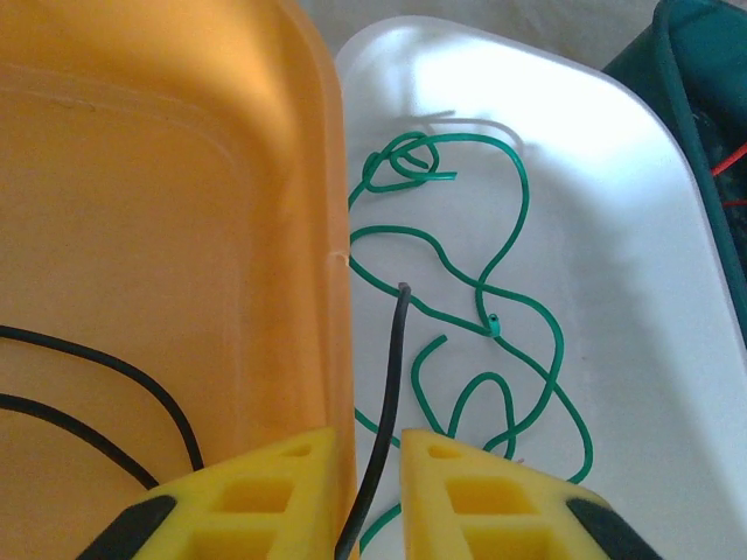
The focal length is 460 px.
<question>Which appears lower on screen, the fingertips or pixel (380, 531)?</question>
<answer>In the photo, pixel (380, 531) appears lower than the fingertips.</answer>
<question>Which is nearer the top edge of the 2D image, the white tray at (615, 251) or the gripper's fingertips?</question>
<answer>The white tray at (615, 251) is nearer the top of the 2D image than the gripper's fingertips.</answer>
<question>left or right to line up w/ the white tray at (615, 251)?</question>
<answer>It's right for the white tray at (615, 251).</answer>
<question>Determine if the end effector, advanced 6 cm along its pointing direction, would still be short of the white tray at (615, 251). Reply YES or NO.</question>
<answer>YES.</answer>
